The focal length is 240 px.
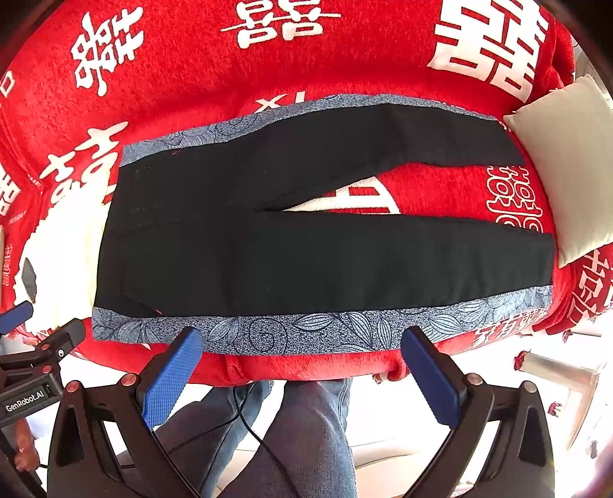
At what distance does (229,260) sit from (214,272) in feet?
0.09

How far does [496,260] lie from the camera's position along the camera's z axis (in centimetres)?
24.9

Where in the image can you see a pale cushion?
[563,168]

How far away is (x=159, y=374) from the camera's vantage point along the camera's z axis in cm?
7.1

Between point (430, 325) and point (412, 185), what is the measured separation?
18.7cm

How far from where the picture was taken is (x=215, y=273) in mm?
285

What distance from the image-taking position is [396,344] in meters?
0.26

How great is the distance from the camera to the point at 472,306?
0.25 meters

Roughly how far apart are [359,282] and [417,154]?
198 mm

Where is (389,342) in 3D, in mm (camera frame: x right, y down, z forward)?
(106, 101, 261)

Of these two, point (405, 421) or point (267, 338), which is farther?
point (405, 421)

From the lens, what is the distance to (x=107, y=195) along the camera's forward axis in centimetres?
32.7

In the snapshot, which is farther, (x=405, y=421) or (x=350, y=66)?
(x=405, y=421)

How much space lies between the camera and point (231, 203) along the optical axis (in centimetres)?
29.9

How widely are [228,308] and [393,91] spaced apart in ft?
1.47

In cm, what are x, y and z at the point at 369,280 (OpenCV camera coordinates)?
(7.8, 2.5, 26.3)

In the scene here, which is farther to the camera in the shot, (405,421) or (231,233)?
(405,421)

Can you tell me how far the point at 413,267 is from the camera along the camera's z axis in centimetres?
25.9
